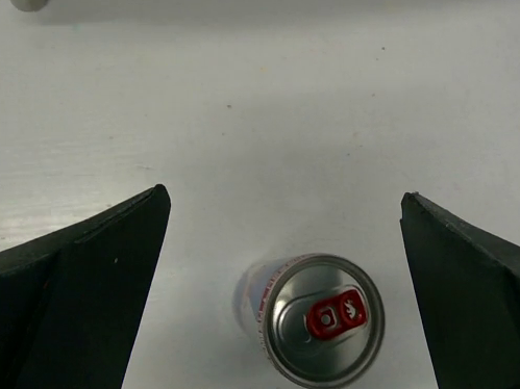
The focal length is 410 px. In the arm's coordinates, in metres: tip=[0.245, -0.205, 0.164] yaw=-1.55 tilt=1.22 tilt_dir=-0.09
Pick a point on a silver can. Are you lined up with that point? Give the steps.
Silver can: at (312, 309)
Where the gripper would land if lowered vertically: (232, 242)
Error right in the picture ≈ 0.017 m
Error up in the picture ≈ -0.039 m
Picture right, in the arm's axes = (cos(yaw), sin(yaw)) = (cos(-1.55), sin(-1.55)) = (0.021, -1.000)
Picture up, in the arm's axes = (-sin(yaw), cos(yaw)) = (1.000, 0.021)
Move = error right · picture right + error up · picture up = 0.017 · (0.021, -1.000) + (-0.039) · (1.000, 0.021) = (-0.039, -0.018) m
New position = tip + move = (0.245, -0.205) + (-0.039, -0.018) = (0.206, -0.223) m
Distance to move = √((-0.039)² + (-0.018)²) = 0.043 m
Lined up (within 0.02 m)? 0.043 ≥ 0.02, so no
